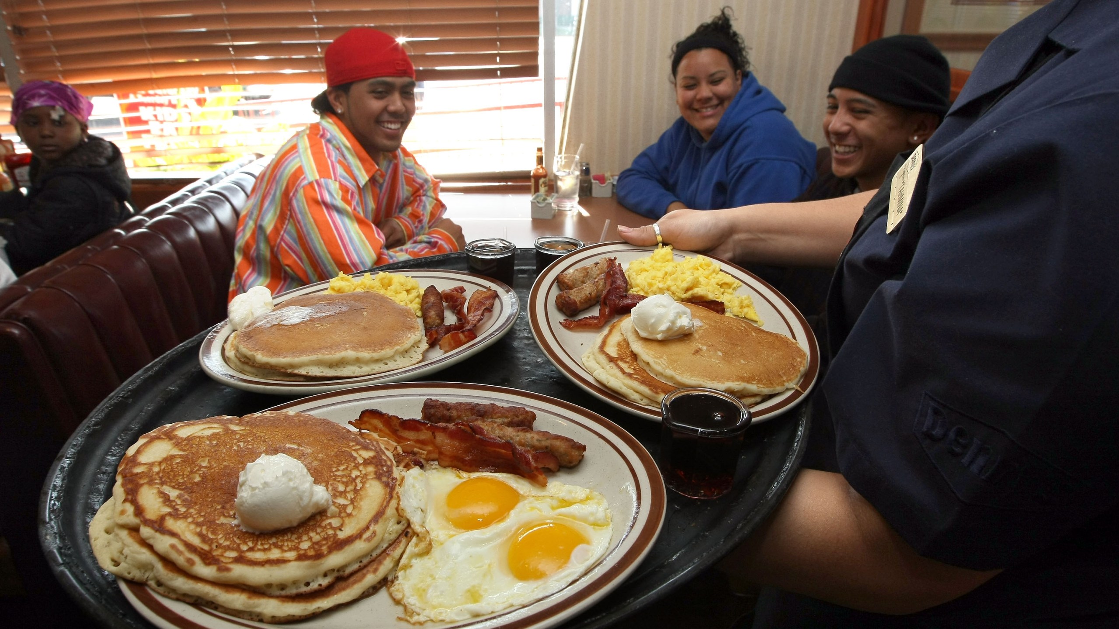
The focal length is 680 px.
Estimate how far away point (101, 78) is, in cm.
164.9
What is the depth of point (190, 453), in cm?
41.2
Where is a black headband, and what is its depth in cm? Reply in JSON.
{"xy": [704, 44], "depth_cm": 134.5}
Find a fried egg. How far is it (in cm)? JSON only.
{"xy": [494, 542], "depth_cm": 39.9}
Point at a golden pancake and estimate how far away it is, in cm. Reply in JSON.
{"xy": [228, 596], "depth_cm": 34.4}
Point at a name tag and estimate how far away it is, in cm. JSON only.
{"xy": [903, 188], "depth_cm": 45.5}
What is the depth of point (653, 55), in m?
1.616
